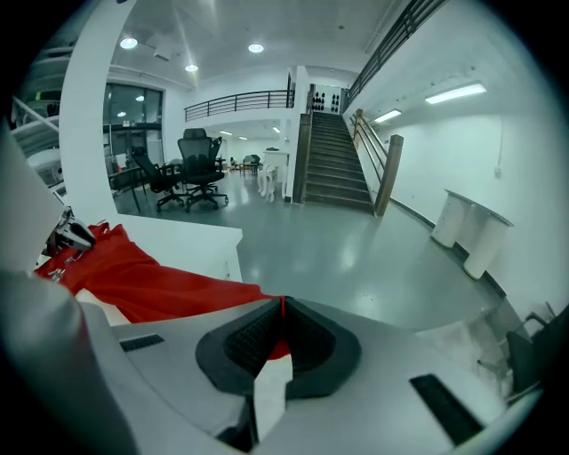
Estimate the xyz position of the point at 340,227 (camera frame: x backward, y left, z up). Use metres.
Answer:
(-1.498, -0.660, 0.059)

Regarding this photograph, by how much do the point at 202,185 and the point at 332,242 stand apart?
180.4 cm

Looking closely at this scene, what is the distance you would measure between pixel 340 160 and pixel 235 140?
17.843ft

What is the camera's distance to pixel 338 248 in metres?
1.146

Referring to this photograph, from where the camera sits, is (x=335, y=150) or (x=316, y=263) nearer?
(x=316, y=263)

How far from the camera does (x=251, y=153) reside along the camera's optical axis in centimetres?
573.9

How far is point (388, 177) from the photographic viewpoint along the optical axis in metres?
1.617

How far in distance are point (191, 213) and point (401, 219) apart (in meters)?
3.333

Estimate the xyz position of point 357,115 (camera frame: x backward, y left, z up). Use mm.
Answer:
(-2648, -1964, 3123)

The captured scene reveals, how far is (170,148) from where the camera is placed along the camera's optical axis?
4274mm

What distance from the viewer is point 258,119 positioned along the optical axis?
4375 millimetres

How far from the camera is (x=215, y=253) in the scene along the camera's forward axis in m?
0.240

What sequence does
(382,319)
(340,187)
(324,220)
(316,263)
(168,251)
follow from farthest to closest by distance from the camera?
(340,187) → (324,220) → (316,263) → (382,319) → (168,251)

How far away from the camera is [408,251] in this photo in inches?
44.85

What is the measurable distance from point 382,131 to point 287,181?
14.798ft

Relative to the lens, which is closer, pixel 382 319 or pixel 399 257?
pixel 382 319

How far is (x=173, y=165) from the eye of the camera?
1.531 metres

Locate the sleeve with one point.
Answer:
[133,275]
